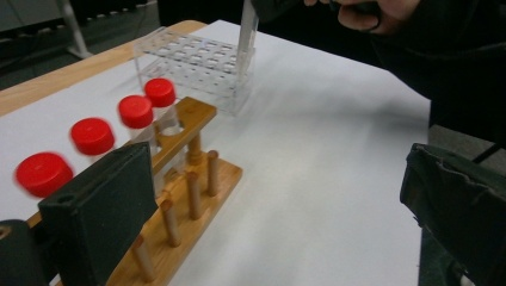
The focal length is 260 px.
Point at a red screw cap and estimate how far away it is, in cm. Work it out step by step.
Pixel: (134, 106)
Edges: (136, 95), (136, 128)
Span in the image = 128 - 95 = 33 px
True span ≈ 2.1 cm
Distance from the camera = focal length × true span / span in the image = 260 × 2.1 / 33 = 16.5 cm
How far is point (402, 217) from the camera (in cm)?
27.5
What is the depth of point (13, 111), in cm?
33.7
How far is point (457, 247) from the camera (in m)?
0.068
